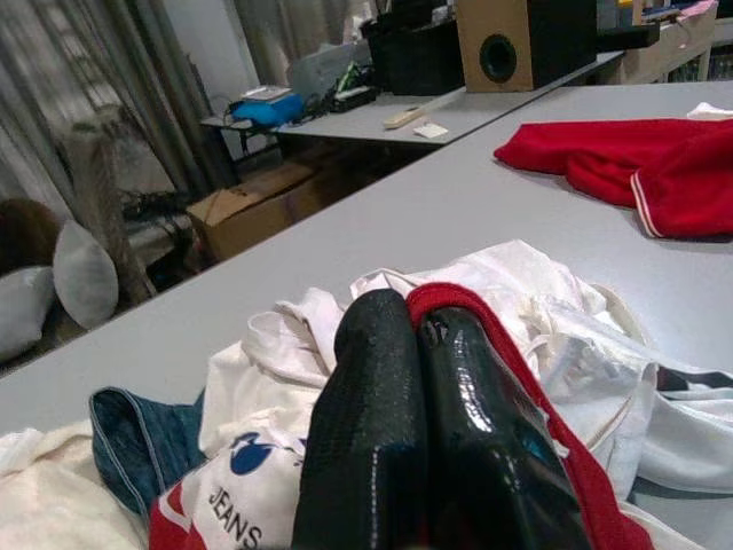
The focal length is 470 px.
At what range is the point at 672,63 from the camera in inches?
56.04

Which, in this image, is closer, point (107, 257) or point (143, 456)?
point (143, 456)

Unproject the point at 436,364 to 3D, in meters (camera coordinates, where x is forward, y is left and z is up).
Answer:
(0.069, -0.010, -0.013)

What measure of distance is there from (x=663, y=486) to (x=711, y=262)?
0.864 ft

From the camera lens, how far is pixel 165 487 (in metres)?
0.271

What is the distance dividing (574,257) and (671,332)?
0.468 feet

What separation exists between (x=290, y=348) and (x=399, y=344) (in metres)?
0.255

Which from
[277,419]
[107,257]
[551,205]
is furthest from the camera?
[107,257]

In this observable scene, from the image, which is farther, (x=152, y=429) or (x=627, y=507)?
(x=152, y=429)

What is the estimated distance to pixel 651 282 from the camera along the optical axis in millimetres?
433

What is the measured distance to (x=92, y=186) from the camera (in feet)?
4.118

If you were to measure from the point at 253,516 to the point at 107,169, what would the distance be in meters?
1.317

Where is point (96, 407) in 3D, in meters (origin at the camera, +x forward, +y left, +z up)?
(0.300, 0.178, -0.086)

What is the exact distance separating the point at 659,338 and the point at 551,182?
354 millimetres

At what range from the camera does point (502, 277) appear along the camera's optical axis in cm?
43.4

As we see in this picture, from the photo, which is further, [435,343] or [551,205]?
[551,205]

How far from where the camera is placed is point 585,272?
46.9cm

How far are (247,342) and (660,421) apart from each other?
26.3 centimetres

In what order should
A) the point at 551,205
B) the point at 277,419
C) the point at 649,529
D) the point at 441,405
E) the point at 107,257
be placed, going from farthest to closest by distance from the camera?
the point at 107,257, the point at 551,205, the point at 277,419, the point at 649,529, the point at 441,405

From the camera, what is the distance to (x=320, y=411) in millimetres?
66

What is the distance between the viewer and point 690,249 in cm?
46.1

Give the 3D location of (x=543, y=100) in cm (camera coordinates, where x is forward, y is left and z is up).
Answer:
(103.4, -38.5, 39.0)

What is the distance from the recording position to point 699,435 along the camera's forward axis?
0.832ft
